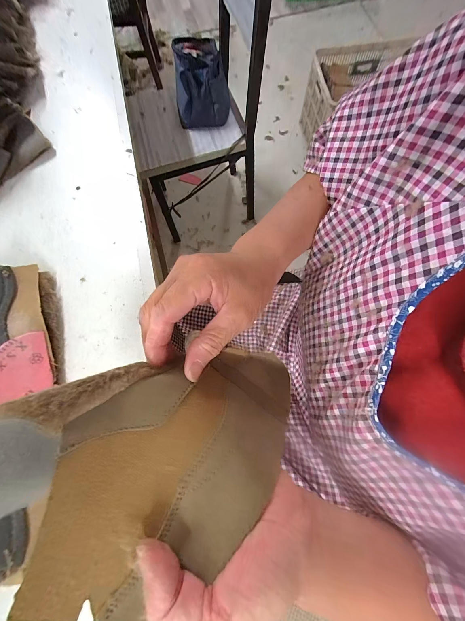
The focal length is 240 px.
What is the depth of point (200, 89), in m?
0.752
